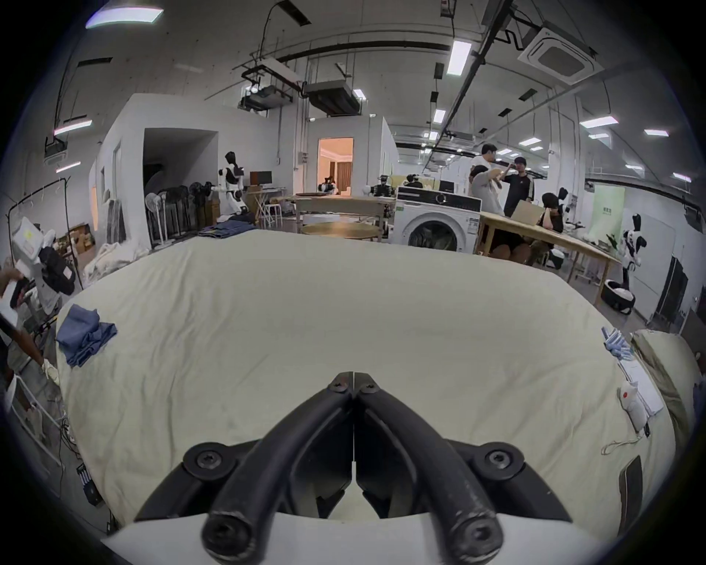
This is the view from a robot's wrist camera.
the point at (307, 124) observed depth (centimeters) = 520
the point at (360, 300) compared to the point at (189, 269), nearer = point at (360, 300)
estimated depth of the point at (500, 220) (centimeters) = 116
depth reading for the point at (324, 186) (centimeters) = 335
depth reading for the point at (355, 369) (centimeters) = 28
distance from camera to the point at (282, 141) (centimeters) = 502
